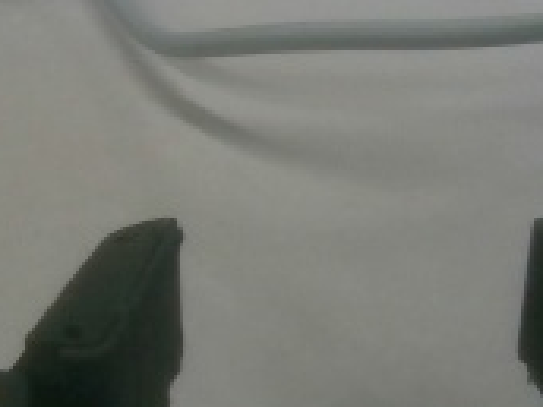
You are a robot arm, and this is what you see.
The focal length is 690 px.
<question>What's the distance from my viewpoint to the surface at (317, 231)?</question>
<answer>7.0 in</answer>
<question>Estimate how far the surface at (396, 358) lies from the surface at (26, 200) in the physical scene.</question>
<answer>4.3 in</answer>
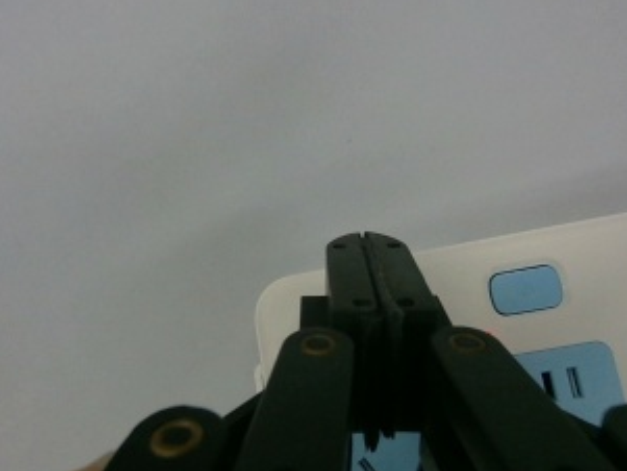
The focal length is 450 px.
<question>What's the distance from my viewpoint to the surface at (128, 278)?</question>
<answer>6.6 in</answer>
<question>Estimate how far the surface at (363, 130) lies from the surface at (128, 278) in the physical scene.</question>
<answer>4.0 in</answer>
